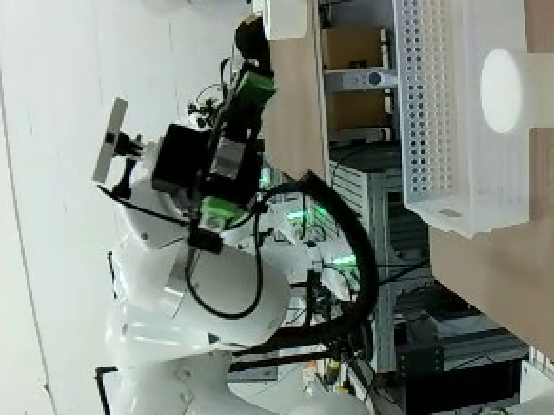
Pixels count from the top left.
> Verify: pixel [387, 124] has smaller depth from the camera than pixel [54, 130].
Yes
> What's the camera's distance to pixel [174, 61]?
4.60 m
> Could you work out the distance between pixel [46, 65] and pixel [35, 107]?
0.29 m
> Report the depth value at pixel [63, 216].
4.64 m
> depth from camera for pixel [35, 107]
4.47 m
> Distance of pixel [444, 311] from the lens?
2.26 m
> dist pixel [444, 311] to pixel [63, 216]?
3.15 m
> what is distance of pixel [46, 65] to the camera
4.43 m
